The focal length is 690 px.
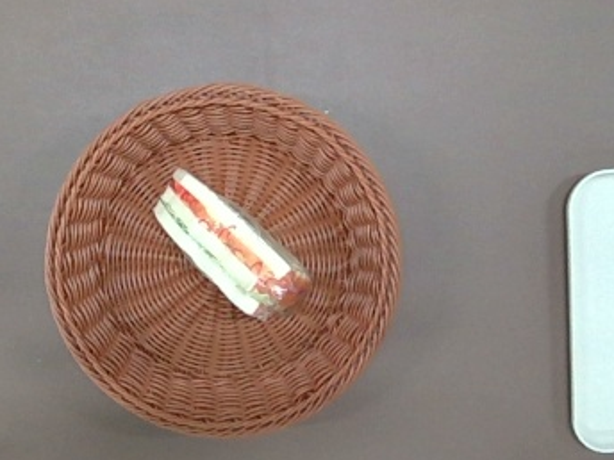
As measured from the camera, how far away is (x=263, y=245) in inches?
20.14

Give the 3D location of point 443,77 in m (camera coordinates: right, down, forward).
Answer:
(0.118, -0.133, 0.631)

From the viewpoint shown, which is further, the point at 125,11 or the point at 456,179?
the point at 456,179

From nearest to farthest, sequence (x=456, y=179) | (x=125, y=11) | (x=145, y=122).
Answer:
(x=145, y=122) < (x=125, y=11) < (x=456, y=179)

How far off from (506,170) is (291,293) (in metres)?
0.250

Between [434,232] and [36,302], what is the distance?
14.43 inches

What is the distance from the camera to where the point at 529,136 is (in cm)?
64.2

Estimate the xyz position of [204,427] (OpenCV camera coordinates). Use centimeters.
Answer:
(-8.8, 16.9, 57.6)

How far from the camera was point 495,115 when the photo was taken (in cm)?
63.8

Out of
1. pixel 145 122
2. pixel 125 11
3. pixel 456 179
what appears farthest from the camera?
pixel 456 179

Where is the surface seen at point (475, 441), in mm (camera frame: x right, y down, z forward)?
(159, 201, 659)

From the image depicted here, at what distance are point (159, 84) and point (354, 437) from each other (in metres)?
0.369

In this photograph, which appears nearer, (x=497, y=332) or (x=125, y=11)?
(x=125, y=11)

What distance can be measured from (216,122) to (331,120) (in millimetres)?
96

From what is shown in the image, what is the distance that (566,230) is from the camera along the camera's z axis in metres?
0.648

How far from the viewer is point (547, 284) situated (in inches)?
25.75

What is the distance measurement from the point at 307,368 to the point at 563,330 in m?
0.244

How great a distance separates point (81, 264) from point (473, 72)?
38.1 cm

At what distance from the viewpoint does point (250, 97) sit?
558 mm

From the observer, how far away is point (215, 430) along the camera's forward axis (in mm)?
577

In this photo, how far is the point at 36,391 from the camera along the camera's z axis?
0.612m

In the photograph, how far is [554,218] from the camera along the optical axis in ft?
2.133

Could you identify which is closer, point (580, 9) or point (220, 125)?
point (220, 125)
